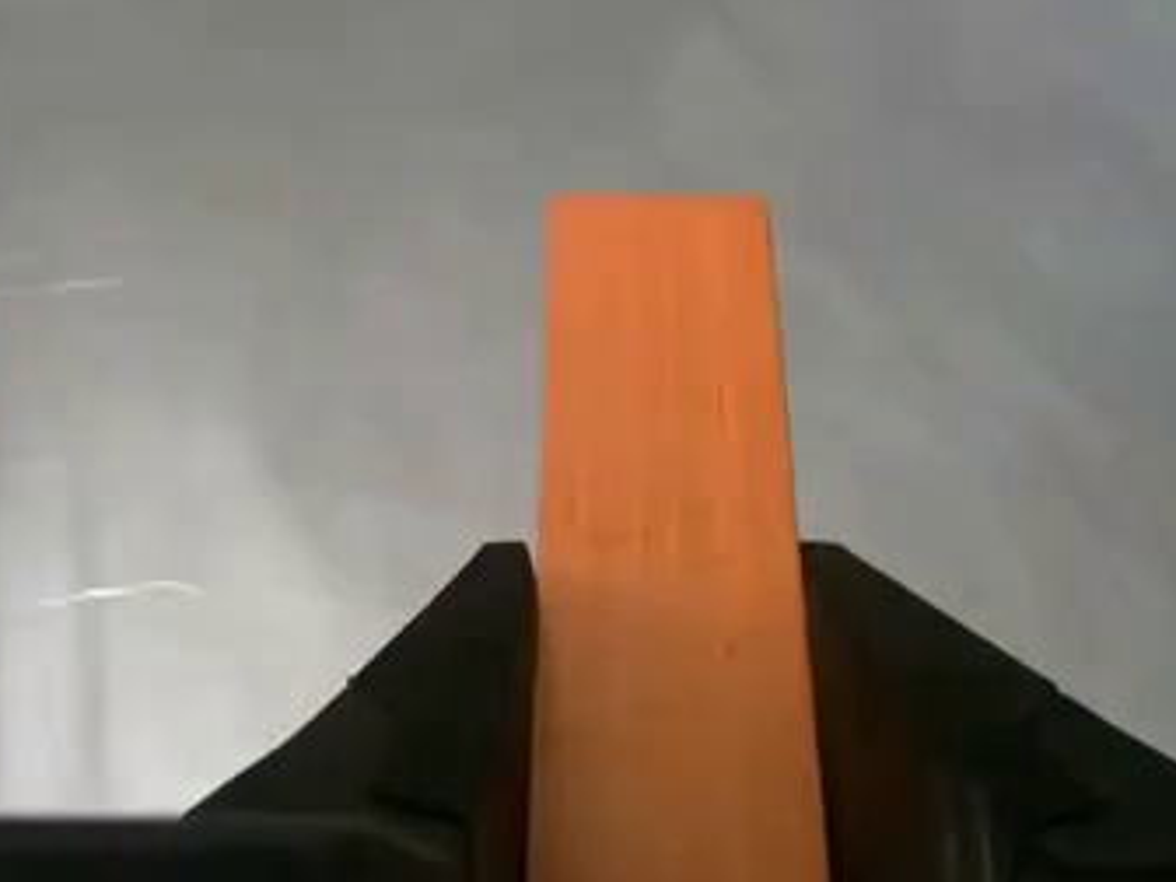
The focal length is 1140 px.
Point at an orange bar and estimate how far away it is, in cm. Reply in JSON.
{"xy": [673, 754], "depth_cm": 9.0}
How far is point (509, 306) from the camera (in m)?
0.24
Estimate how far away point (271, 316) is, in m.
0.23
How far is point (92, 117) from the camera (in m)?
0.27
